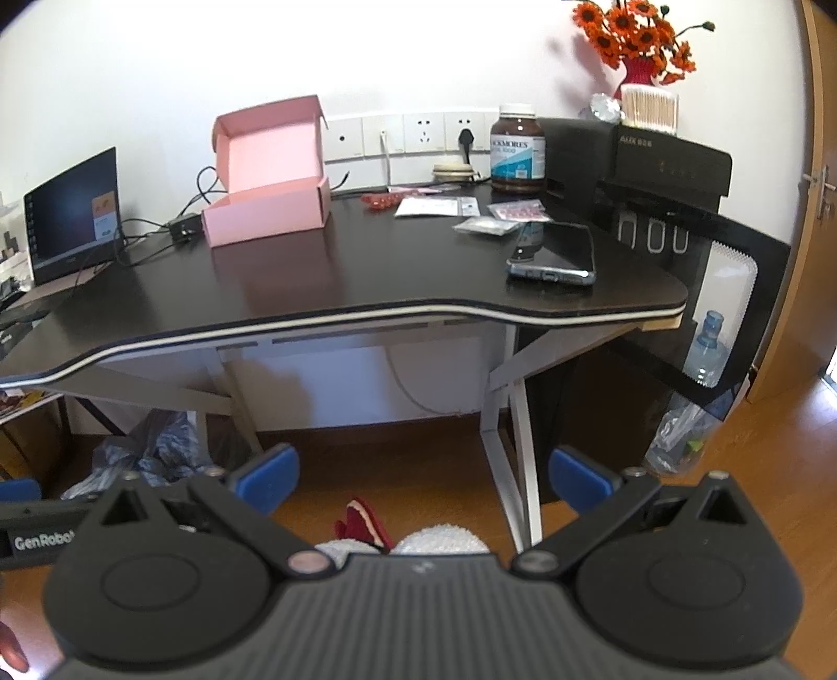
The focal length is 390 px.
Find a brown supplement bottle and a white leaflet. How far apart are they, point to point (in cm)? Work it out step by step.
Brown supplement bottle: pixel (517, 149), depth ≈ 57.2 cm
White leaflet: pixel (437, 207), depth ≈ 53.1 cm
Gap in the image plane ≈ 19.3 cm
Depth gap = 57.2 − 53.1 = 4.1 cm
Total distance = √(gap in the image plane² + depth gap²) = √(19.3² + 4.1²) = 19.7 cm
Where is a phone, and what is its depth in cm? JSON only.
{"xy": [554, 254], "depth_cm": 32.5}
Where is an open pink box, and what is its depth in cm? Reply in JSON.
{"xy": [267, 207], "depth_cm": 46.6}
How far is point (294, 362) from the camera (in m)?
1.00
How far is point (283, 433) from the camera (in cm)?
113.3
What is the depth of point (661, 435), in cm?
84.4
